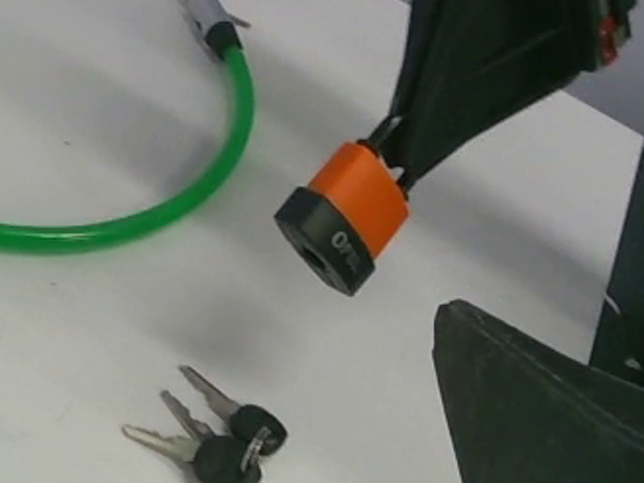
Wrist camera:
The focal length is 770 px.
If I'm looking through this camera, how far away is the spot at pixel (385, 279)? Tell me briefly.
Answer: Maybe 0.416m.
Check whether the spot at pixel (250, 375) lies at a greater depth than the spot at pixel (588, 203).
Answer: No.
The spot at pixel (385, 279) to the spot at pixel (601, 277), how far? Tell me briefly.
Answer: About 0.155m.
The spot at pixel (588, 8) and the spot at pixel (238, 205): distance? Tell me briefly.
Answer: Roughly 0.198m.
